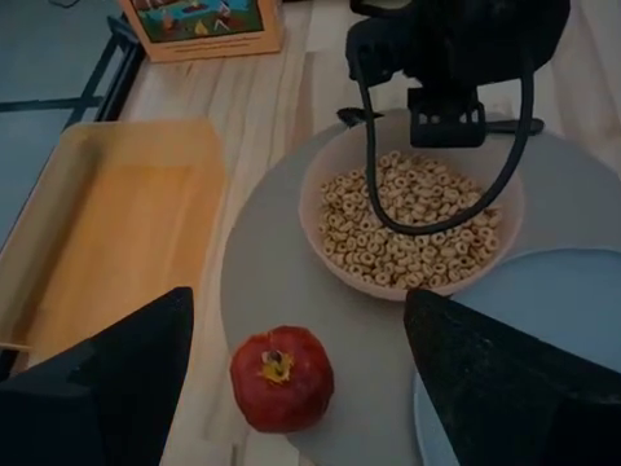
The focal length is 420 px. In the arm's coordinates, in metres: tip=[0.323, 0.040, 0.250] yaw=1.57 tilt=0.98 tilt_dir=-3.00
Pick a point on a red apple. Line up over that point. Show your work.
Red apple: pixel (281, 379)
Spot straight below the gripper: (359, 452)
Offset right in the picture ≈ -0.041 m
Offset up in the picture ≈ 0.032 m
Picture right, in the arm's axes = (cos(yaw), sin(yaw)) = (cos(1.57), sin(1.57)) = (0.001, 1.000)
Picture up, in the arm's axes = (-sin(yaw), cos(yaw)) = (-1.000, 0.001)
Move = offset right × picture right + offset up × picture up = -0.041 × (0.001, 1.000) + 0.032 × (-1.000, 0.001) = (-0.032, -0.041) m
Target = tip + move = (0.323, 0.040) + (-0.032, -0.041) = (0.291, -0.001) m
Length of the move = √((-0.032)² + (-0.041)²) = 0.052 m
Lined up to begin with (within 0.02 m)? 0.052 ≥ 0.02, so no
